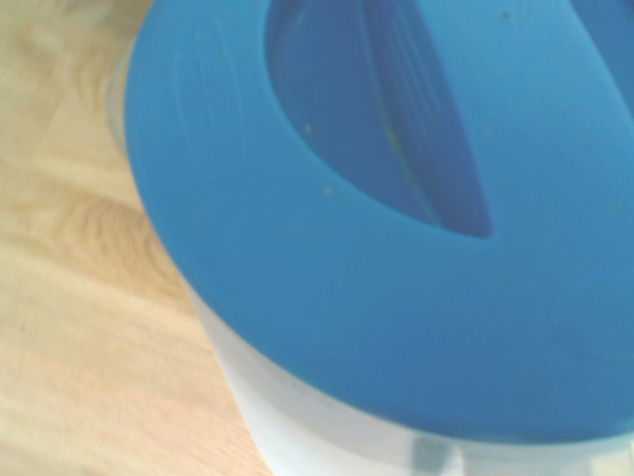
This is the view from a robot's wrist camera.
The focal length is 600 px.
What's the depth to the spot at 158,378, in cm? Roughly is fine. 38 centimetres.
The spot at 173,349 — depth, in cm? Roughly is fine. Close to 38 centimetres.
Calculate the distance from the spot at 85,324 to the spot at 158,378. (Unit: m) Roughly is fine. Estimated: 0.06 metres.
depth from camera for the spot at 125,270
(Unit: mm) The camera is 388 millimetres from the spot at 125,270.
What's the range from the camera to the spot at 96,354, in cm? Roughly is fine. It's 38 centimetres away.
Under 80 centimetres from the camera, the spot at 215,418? Yes.
